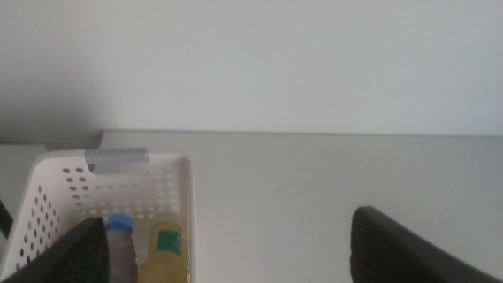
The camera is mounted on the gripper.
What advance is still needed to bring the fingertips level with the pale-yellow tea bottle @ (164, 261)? 0.283 m
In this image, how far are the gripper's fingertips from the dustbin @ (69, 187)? 0.437 m
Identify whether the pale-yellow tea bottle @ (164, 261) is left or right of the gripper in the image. Left
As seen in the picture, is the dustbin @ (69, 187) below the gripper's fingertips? No
